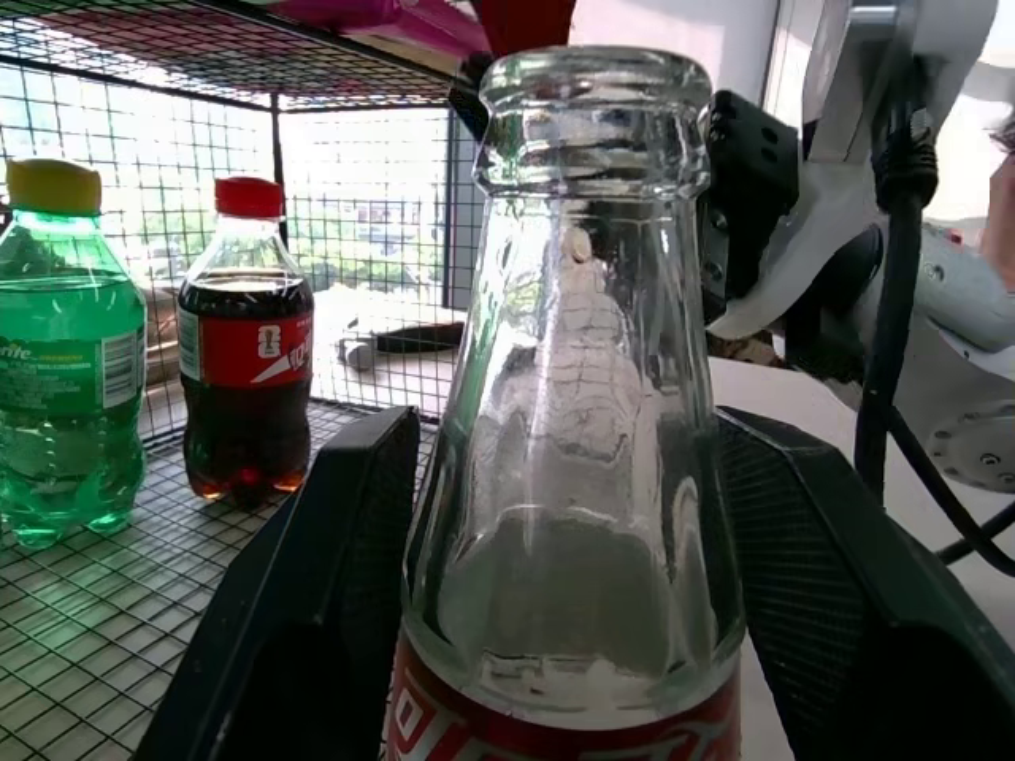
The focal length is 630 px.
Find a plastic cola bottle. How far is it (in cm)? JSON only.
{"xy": [246, 381], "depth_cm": 29.6}
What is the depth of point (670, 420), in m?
0.078
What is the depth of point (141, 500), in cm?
32.5
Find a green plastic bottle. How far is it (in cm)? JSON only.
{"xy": [65, 347], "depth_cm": 24.6}
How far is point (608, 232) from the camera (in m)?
0.079
